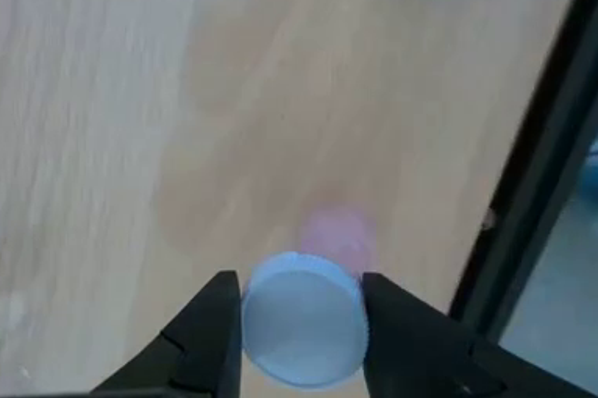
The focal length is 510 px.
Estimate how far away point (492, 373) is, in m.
0.06
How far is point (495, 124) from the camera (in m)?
0.15
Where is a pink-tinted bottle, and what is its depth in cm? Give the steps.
Position in the image: (302, 322)
Opposite edges: (305, 255), (305, 387)
Apparent size = 387 - 255 = 132 px
Real size ≈ 2.6 cm
Distance from the camera = focal length * real size / apparent size = 510 * 2.6 / 132 = 10.0 cm
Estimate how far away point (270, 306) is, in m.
0.10
